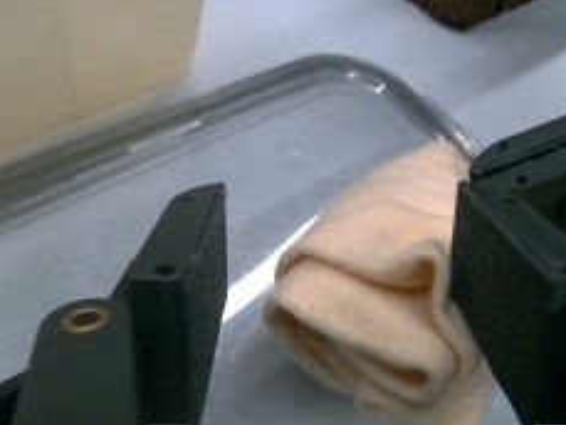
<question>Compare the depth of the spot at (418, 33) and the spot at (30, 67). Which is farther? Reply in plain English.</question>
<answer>The spot at (418, 33) is further away.</answer>
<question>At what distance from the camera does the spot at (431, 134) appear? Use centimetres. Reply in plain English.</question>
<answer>It's about 19.5 cm away.</answer>
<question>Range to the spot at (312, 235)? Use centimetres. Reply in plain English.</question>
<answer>Roughly 10.8 cm.</answer>
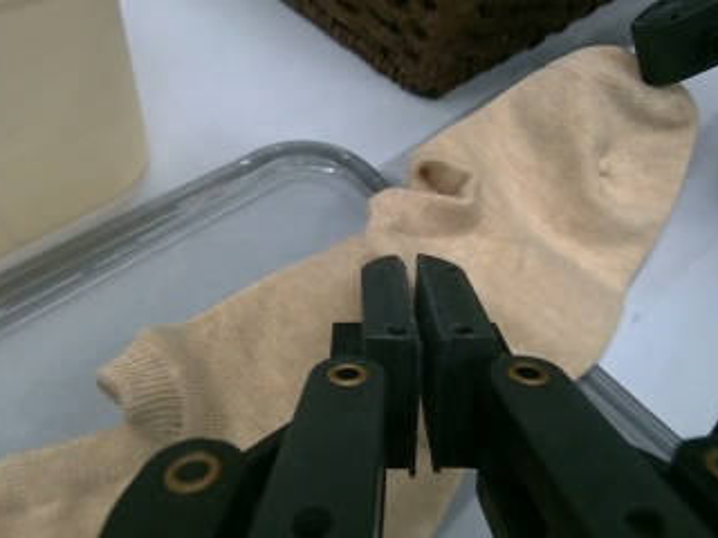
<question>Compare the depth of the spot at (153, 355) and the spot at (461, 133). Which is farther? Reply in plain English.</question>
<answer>The spot at (461, 133) is further away.</answer>
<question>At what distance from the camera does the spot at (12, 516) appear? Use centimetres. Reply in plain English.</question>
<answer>It's about 10.1 cm away.</answer>
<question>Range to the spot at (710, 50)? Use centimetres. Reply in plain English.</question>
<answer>Roughly 15.8 cm.</answer>
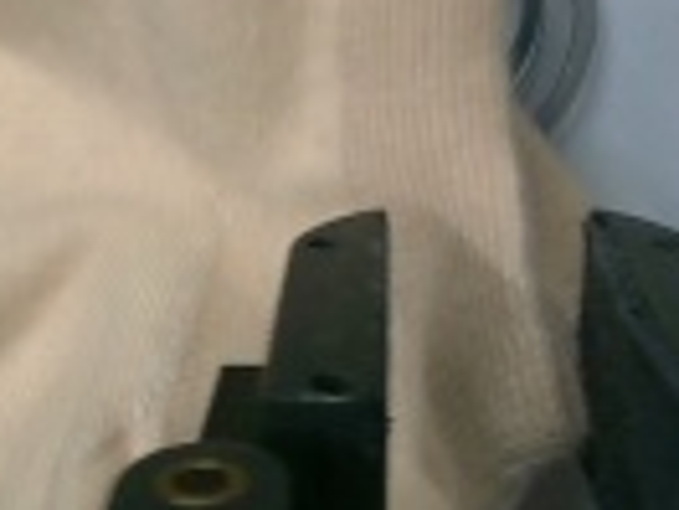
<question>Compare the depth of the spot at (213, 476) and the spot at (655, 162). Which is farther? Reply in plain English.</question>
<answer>The spot at (655, 162) is further away.</answer>
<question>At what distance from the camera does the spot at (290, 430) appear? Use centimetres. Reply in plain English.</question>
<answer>It's about 7.1 cm away.</answer>
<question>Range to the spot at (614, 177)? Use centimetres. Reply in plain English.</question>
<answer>Roughly 13.2 cm.</answer>
